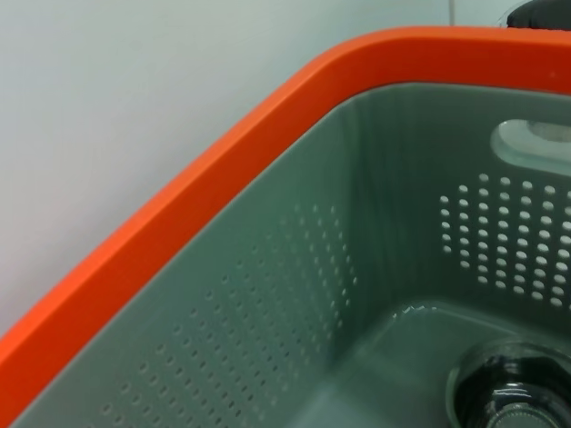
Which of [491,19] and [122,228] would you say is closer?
[122,228]

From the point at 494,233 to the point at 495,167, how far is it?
0.04m

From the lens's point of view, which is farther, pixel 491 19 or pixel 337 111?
pixel 491 19

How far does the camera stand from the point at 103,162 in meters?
0.23

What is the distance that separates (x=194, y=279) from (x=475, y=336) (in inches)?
7.65

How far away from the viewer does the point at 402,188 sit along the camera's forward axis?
297 mm

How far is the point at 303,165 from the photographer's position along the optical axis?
257mm

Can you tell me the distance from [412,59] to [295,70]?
0.07 meters

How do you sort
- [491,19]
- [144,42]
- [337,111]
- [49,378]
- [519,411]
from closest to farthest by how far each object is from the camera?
[49,378]
[144,42]
[337,111]
[519,411]
[491,19]

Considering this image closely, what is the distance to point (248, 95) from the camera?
0.28 metres

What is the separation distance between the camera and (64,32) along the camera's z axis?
0.646 feet

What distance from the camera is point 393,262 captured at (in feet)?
1.10

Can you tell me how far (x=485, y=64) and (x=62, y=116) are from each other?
0.555ft

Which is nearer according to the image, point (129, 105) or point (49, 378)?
point (49, 378)

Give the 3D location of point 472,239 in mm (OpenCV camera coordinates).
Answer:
(102, 14, 306)

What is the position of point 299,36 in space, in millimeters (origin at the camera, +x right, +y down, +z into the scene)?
(7, -92, 289)

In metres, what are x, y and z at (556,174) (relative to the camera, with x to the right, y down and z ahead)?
(0.121, -0.017, 0.251)

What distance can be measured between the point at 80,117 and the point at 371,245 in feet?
0.58

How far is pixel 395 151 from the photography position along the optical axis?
0.918 feet

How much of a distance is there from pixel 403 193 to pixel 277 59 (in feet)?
0.32

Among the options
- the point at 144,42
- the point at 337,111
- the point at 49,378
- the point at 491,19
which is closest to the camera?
the point at 49,378

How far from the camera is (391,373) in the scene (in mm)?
338

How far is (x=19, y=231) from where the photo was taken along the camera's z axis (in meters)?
0.21
